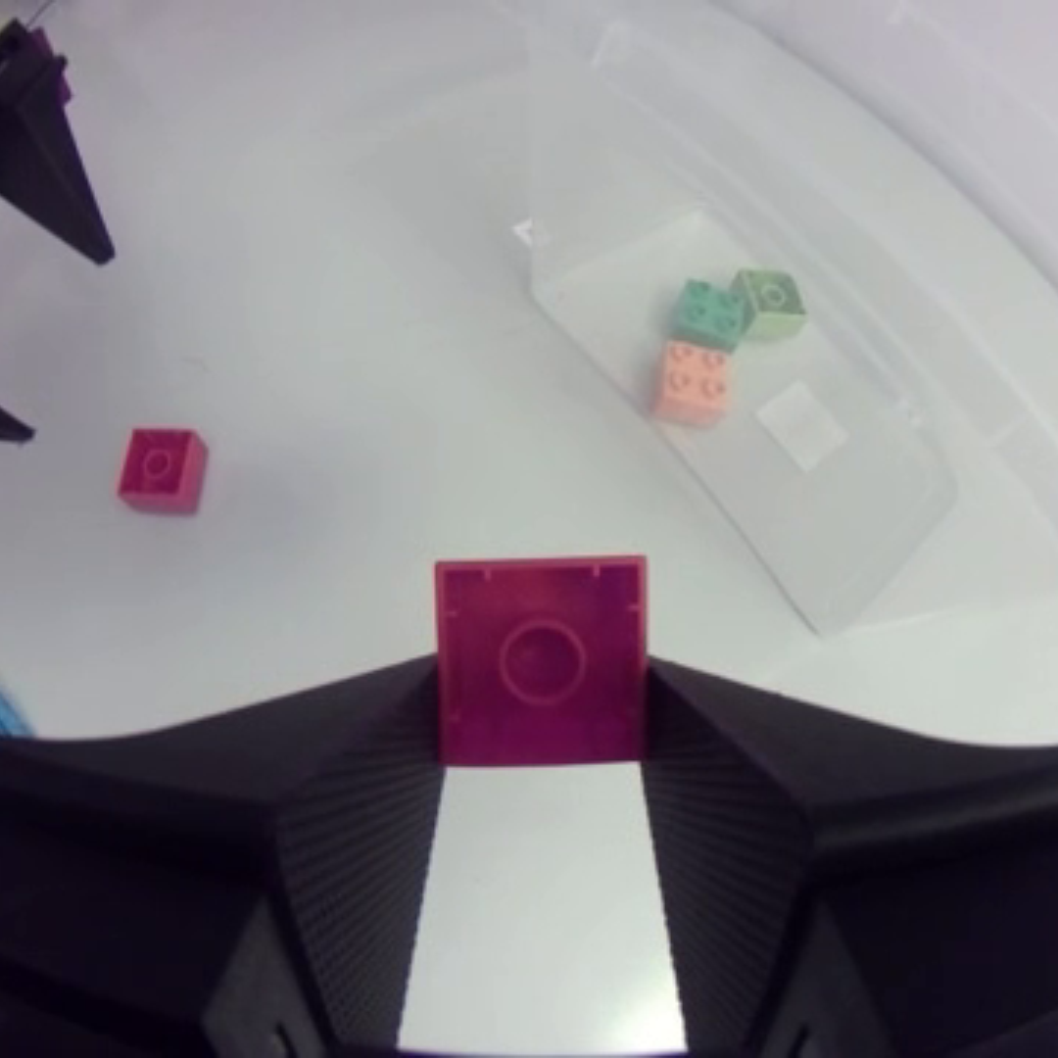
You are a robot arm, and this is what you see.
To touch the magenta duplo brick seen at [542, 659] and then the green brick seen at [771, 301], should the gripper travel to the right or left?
Right.
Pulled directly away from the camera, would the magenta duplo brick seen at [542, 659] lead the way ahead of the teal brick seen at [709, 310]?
No.
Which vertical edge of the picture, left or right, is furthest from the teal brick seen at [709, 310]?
Left.
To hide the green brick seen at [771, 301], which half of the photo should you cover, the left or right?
Right.
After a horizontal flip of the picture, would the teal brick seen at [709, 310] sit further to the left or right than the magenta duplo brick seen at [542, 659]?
Left.
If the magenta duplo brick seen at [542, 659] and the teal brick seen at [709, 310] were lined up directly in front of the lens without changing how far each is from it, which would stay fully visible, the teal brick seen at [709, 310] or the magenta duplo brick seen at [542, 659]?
The magenta duplo brick.
